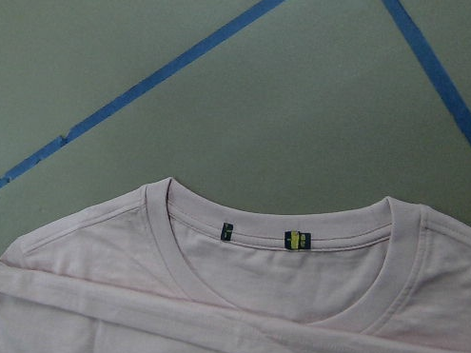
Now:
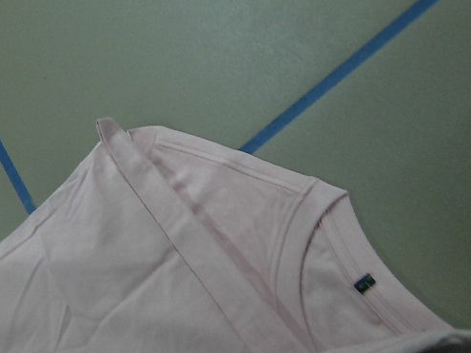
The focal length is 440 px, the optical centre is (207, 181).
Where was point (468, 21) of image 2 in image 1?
[315, 21]
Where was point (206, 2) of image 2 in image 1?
out of view
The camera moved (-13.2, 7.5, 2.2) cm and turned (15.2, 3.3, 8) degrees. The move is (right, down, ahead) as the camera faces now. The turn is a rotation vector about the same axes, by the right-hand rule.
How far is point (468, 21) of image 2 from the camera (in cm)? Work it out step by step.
Match in image 1: (315, 21)
Lens distortion: small
Without the rotation = (315, 21) rotated by (-15.2, -3.3, -8) degrees = (269, 134)
Disparity in x = 269 − 468 = -199 px
Pixels from centre = 269 − 207 = 62 px
Depth = (focal length × move right − pixels from centre × move ahead) ÷ disparity = (440 × (-13.2) − 62 × 2.2) ÷ (-199) = (-5808 − 136.4) ÷ (-199) = -5944.4 ÷ (-199) = 29.9 cm
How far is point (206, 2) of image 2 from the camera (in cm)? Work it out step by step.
Match in image 1: out of view, so can't triangulate
Depth ≈ 37.4 cm
